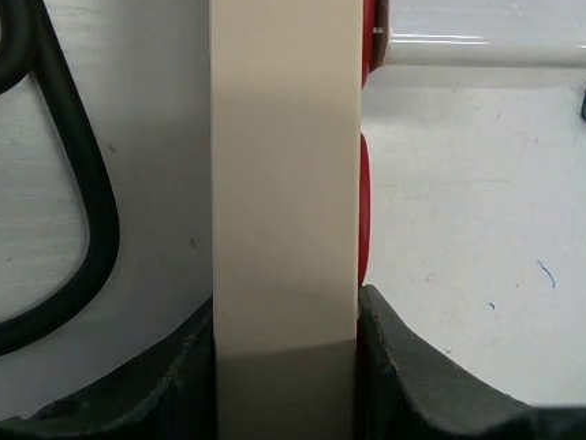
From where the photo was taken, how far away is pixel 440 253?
0.665ft

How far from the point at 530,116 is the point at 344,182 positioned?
160mm

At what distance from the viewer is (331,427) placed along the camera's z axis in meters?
0.11

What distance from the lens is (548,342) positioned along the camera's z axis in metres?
0.26

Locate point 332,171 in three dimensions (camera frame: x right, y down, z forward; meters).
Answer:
(0.008, -0.009, 0.100)

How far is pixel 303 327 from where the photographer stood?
0.10 metres

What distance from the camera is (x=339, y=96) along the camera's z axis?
0.10 metres

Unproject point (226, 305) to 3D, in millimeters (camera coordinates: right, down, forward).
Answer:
(-12, 16, 102)

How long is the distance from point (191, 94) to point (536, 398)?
230 millimetres

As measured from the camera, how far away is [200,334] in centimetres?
10.8

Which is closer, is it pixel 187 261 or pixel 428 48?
pixel 428 48

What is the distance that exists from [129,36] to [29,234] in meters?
0.05

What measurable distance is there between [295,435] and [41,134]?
3.30 inches

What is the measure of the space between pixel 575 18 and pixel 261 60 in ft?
0.21

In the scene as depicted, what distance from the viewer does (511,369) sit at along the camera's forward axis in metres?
0.25

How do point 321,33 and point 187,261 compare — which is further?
point 187,261

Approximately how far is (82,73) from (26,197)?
30 mm

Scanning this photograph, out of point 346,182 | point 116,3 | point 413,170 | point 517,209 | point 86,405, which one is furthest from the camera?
point 517,209

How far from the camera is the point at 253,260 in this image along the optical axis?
3.98 inches

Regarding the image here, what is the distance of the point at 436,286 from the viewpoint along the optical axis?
204 millimetres

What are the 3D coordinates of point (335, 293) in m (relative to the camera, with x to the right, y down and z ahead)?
(0.008, 0.014, 0.103)

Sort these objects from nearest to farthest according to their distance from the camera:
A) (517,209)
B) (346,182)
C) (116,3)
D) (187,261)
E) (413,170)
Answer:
(346,182) < (116,3) < (187,261) < (413,170) < (517,209)

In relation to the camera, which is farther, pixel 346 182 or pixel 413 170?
pixel 413 170
